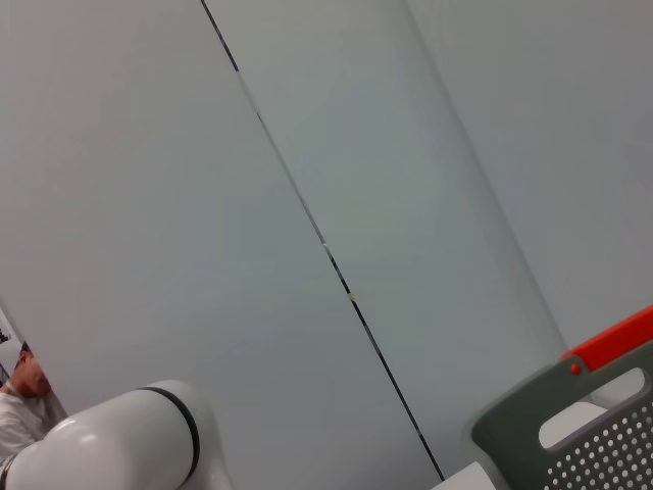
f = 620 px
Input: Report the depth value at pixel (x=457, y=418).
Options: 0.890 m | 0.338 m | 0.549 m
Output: 0.890 m
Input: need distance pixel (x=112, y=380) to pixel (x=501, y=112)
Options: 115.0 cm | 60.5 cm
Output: 60.5 cm
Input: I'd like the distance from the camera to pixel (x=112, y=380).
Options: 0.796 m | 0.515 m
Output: 0.796 m
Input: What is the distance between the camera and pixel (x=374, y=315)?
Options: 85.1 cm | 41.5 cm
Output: 85.1 cm
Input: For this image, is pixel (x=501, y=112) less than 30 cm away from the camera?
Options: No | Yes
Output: No
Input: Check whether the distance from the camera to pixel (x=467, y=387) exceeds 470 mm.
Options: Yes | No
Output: Yes
